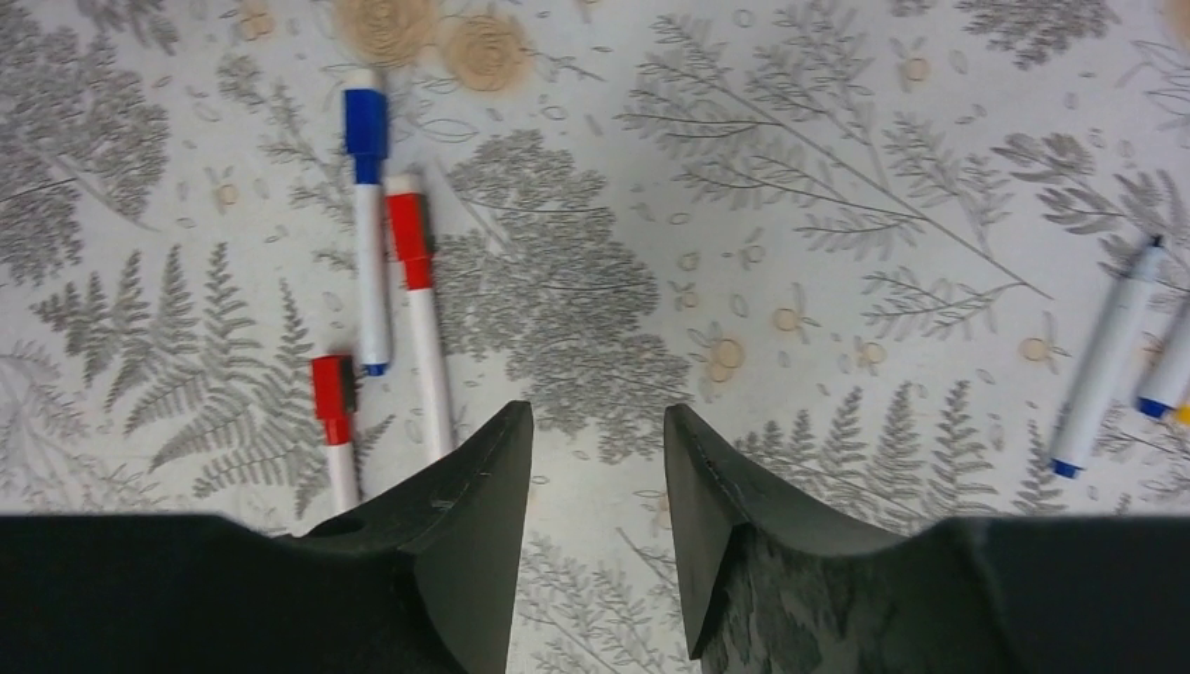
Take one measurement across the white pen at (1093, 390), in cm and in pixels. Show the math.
True size ≈ 8.7 cm
Opposite edges: (1059, 473), (1156, 238)
Size in the image = √((1156 - 1059)² + (473 - 238)²) = 254 px
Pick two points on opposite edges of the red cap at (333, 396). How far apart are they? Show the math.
True size ≈ 3.5 cm
Opposite edges: (331, 355), (336, 444)
Size in the image = √((336 - 331)² + (444 - 355)²) = 89 px
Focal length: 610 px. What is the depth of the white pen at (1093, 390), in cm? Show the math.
Distance = focal length × true size / size in the image = 610 × 8.7 / 254 = 20.9 cm
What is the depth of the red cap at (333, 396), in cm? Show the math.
Distance = focal length × true size / size in the image = 610 × 3.5 / 89 = 24.0 cm
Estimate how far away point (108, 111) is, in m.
0.24
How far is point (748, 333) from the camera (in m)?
0.22
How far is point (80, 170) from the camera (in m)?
0.24
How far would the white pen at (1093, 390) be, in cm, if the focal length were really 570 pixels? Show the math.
Distance = focal length × true size / size in the image = 570 × 8.7 / 254 = 19.5 cm
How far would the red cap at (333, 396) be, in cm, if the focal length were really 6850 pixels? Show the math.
Distance = focal length × true size / size in the image = 6850 × 3.5 / 89 = 269.4 cm
